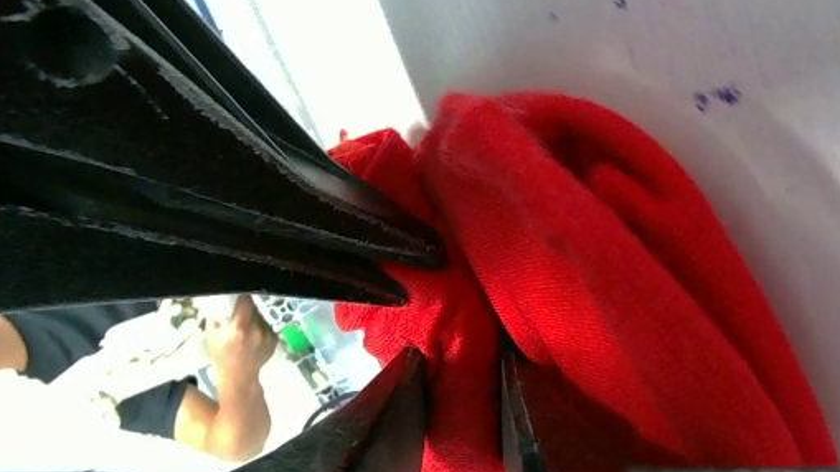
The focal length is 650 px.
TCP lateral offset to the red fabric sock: Right by 1.8 centimeters.
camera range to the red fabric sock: 8.1 centimeters.
